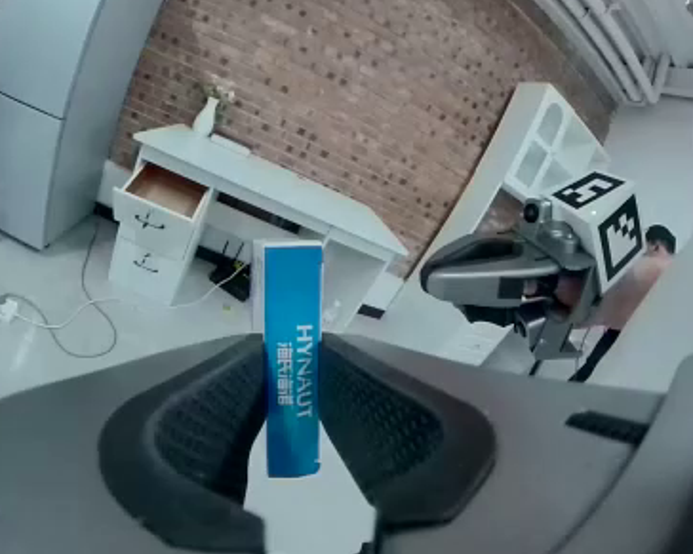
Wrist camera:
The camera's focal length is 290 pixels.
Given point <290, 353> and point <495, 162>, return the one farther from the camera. point <495, 162>
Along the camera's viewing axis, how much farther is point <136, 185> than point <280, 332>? roughly 0.85m
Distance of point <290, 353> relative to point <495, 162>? roughly 2.24m
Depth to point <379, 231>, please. roughly 1.53m
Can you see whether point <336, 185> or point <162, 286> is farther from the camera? point <336, 185>
